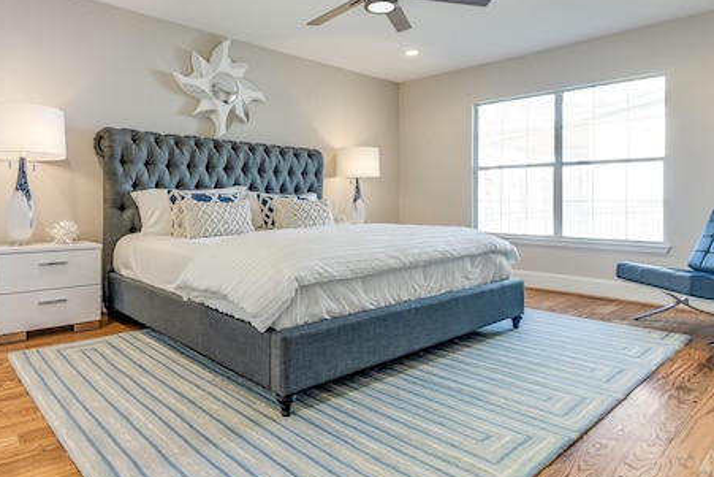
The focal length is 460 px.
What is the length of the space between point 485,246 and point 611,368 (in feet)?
3.16

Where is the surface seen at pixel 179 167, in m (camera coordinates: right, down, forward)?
(-1.52, -0.61, 3.75)

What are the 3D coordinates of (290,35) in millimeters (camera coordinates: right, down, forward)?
(-649, -1956, 4219)

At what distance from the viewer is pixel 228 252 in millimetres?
2277

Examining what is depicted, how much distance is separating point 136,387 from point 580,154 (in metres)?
4.62

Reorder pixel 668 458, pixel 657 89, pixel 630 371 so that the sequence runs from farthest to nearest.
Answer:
pixel 657 89, pixel 630 371, pixel 668 458

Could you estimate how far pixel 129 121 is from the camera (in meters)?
3.62

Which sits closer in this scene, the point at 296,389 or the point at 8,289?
the point at 296,389

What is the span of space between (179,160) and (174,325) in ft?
5.52

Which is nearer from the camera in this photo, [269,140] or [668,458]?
[668,458]

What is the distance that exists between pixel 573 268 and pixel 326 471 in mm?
4047

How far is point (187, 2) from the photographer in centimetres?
342

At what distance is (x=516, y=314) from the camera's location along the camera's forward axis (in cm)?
341

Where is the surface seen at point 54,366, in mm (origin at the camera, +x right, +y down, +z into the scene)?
(-1673, 703, 2450)

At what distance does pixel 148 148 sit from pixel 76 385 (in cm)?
201

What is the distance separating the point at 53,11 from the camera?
3157 mm

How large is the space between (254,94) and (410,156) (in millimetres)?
2480

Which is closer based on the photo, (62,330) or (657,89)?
(62,330)

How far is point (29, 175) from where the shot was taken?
10.4ft

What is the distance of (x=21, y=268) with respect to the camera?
2.80 metres

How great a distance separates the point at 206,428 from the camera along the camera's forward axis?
6.19 ft

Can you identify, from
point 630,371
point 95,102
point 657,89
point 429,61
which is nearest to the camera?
point 630,371

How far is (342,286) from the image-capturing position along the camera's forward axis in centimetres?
222
